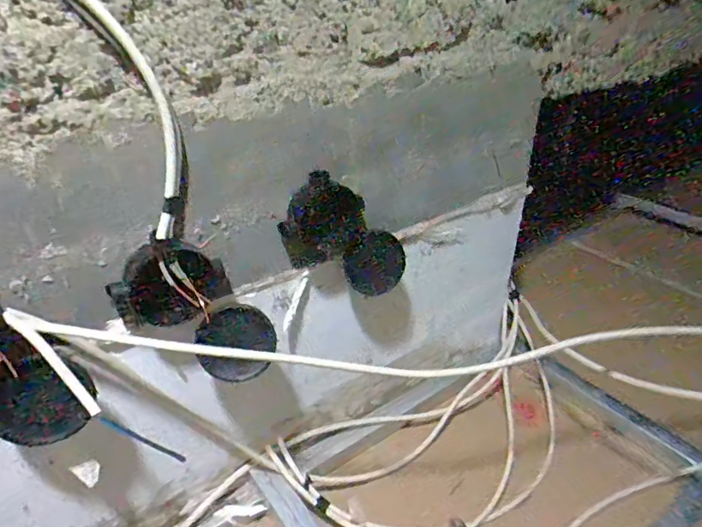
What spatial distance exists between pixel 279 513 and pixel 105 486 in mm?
212

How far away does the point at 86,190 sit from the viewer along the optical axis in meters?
0.436

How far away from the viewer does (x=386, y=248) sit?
628mm

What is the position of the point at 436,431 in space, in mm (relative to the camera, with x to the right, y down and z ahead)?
(146, 284, 824)

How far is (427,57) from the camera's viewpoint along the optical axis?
1.969ft

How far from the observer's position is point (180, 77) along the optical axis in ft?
1.471

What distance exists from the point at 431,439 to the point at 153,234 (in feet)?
1.889

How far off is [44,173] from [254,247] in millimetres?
209

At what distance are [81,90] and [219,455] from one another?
0.467 meters

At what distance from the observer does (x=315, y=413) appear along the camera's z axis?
74.4cm

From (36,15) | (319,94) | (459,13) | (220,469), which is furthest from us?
(220,469)

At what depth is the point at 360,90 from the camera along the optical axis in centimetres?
56.0

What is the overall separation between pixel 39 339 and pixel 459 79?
0.558 meters

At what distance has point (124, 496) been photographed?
602 mm

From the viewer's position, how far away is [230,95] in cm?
47.9

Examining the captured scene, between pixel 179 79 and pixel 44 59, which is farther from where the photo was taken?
pixel 179 79

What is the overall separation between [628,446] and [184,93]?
83.7cm

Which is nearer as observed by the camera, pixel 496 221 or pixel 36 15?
pixel 36 15

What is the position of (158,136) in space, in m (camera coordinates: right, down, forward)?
(-0.170, -0.112, 0.446)

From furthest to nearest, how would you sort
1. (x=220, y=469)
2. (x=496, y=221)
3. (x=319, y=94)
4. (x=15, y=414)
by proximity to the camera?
(x=496, y=221), (x=220, y=469), (x=319, y=94), (x=15, y=414)

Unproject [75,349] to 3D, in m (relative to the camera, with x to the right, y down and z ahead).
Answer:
(-0.263, 0.082, 0.484)

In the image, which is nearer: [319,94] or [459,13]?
[319,94]

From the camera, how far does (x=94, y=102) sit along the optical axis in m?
0.419
